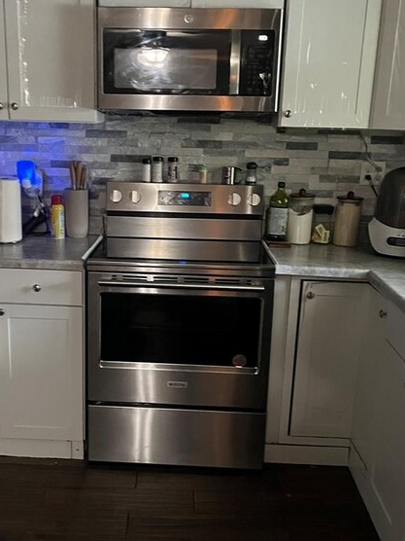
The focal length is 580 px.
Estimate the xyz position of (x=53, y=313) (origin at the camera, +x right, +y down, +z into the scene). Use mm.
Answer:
(-603, 175, 2307)

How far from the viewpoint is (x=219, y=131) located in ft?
8.95

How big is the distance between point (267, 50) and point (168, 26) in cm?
40

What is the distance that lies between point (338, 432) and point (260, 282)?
751 mm

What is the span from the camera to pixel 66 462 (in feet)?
8.09

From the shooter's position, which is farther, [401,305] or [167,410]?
[167,410]

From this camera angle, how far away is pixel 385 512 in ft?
6.62

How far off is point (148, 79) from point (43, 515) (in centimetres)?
173

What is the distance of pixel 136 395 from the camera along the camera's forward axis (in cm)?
238

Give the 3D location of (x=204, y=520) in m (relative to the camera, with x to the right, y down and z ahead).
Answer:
(0.01, 0.94, 2.17)

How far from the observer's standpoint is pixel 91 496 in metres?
2.26

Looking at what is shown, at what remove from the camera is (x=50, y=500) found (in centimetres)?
222

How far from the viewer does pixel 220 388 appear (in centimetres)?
239

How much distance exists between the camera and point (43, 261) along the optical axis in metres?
2.25

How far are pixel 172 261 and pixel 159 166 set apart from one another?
441 mm

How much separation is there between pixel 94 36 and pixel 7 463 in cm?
184

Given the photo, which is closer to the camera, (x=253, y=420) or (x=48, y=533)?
(x=48, y=533)

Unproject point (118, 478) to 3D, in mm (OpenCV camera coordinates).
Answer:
(-350, 866, 2390)

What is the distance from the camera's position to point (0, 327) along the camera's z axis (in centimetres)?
231

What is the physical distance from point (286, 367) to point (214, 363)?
301mm
